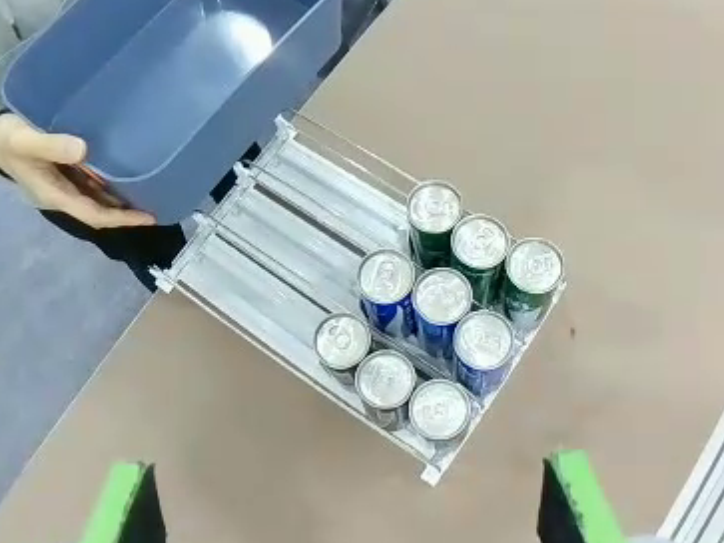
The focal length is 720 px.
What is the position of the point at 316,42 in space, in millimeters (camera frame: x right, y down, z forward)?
(-39, -196, 595)

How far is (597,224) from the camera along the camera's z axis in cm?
76.7

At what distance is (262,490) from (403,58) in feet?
1.753

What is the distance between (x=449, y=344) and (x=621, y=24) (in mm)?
506

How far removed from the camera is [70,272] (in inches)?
71.57

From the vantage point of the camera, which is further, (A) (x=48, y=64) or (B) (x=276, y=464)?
(B) (x=276, y=464)

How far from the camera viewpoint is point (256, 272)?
0.784 m

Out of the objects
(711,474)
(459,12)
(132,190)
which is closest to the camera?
(132,190)

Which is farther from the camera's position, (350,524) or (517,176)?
(517,176)

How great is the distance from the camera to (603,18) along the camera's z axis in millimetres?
858

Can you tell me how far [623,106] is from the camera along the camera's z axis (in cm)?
81.2

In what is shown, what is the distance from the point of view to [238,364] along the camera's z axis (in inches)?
29.77

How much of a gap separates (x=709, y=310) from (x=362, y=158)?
429mm

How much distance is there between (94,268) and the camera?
1.815 m

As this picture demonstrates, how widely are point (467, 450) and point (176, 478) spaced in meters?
0.305

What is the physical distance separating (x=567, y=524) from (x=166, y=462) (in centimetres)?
67.2

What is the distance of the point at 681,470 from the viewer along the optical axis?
0.671 m

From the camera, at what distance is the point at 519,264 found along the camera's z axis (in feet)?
2.009

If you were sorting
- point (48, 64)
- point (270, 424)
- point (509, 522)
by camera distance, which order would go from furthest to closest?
point (270, 424) → point (509, 522) → point (48, 64)

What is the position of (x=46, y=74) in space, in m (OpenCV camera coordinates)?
(-0.281, -0.174, 0.581)

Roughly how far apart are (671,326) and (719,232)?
0.426 ft

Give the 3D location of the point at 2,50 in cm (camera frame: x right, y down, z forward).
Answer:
(-33.9, -20.6, 59.6)
